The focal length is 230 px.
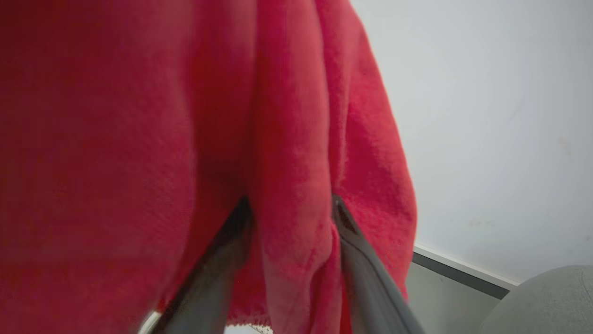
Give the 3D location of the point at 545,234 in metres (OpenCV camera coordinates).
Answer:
(0.571, 0.152, 0.493)

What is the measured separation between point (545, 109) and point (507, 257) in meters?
0.369

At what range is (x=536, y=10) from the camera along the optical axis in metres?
0.390

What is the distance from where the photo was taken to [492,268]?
583 millimetres

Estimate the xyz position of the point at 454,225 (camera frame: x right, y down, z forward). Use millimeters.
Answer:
(422, 155, 602)

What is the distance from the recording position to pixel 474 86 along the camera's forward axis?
18.89 inches

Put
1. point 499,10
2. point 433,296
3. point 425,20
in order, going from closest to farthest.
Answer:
point 499,10
point 425,20
point 433,296

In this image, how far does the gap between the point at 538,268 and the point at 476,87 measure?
0.471 metres

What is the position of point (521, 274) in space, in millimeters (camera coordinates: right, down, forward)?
(579, 274, 551)

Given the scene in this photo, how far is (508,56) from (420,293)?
567 millimetres

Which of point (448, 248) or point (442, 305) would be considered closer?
point (442, 305)

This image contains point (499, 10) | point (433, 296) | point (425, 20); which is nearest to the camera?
point (499, 10)

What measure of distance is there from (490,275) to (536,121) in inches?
16.35

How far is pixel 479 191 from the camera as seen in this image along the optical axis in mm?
541

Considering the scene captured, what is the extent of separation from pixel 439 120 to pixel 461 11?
0.694ft

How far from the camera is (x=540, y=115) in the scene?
1.429 feet

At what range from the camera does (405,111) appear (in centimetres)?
57.0

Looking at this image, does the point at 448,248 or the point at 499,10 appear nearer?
the point at 499,10

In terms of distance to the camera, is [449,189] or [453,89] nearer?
[453,89]

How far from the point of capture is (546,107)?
427mm

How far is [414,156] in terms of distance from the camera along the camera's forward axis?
23.41 inches

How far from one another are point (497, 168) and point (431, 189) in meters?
0.146

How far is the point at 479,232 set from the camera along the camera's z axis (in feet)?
1.884
